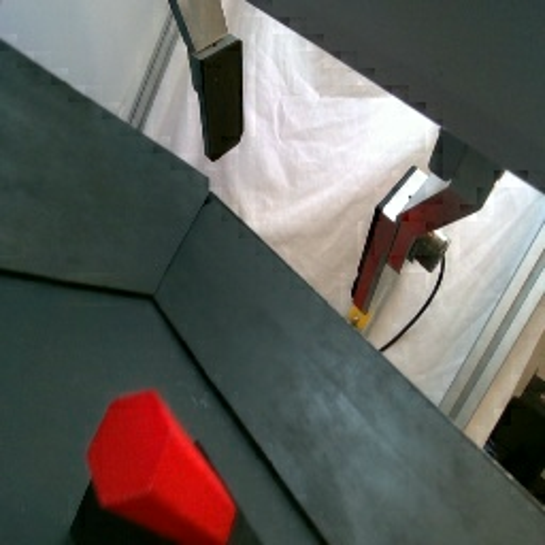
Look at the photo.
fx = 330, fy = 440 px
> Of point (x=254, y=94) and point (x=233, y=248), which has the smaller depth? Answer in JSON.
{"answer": "point (x=233, y=248)"}
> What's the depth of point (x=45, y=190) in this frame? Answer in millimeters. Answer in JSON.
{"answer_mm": 411}
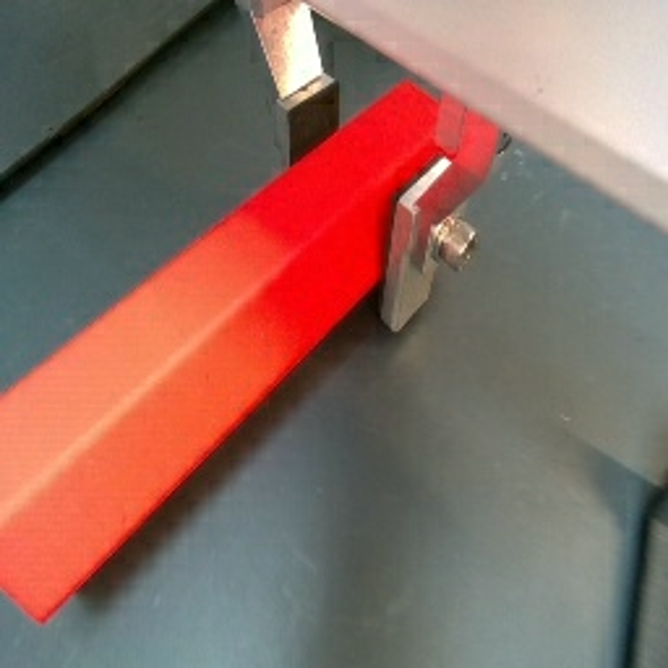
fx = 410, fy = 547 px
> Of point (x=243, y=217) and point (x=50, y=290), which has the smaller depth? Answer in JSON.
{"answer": "point (x=243, y=217)"}
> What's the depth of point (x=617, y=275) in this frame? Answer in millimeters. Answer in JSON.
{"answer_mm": 156}
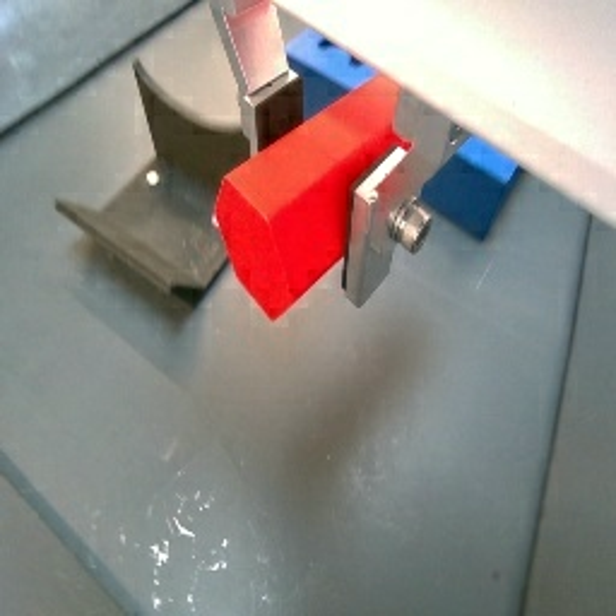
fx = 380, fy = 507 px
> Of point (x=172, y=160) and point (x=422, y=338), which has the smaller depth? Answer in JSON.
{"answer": "point (x=422, y=338)"}
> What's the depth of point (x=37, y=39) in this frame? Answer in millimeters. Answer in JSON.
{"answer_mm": 399}
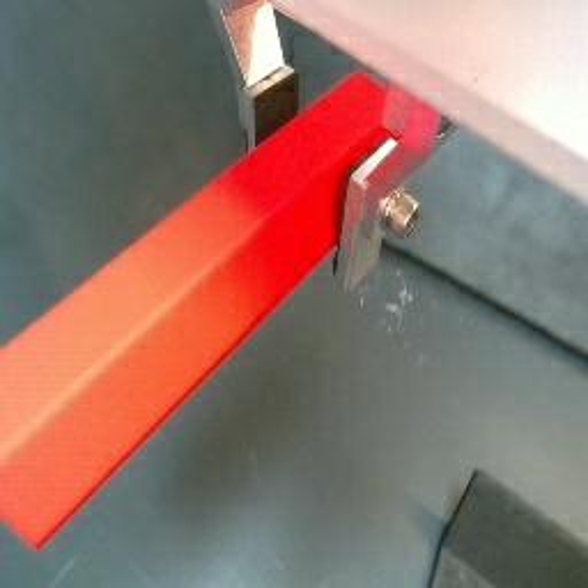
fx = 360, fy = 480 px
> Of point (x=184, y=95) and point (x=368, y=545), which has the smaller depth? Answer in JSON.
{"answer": "point (x=368, y=545)"}
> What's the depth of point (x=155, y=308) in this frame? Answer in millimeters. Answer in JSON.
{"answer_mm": 102}
